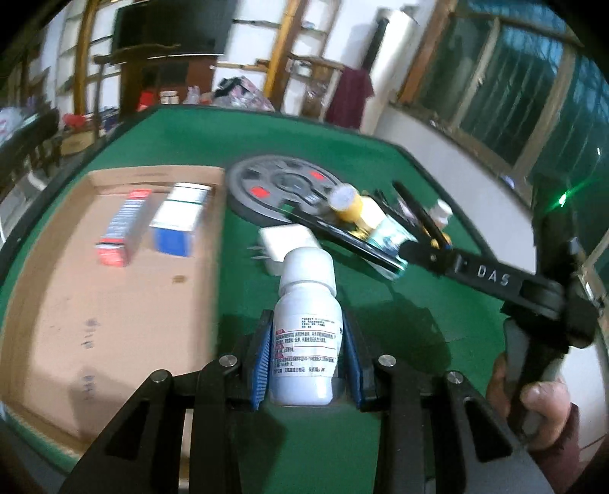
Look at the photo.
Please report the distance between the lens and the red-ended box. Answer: Looking through the camera, the red-ended box is about 0.162 meters away.
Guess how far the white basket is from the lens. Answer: I can't find the white basket in this picture.
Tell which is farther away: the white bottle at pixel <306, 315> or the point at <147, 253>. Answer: Of the white bottle at pixel <306, 315> and the point at <147, 253>, the more remote from the camera is the point at <147, 253>.
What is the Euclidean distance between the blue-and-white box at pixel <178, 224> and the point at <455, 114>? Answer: The direct distance between the blue-and-white box at pixel <178, 224> and the point at <455, 114> works out to 1.702 meters.
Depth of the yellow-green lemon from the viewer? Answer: I can't find the yellow-green lemon in this picture.
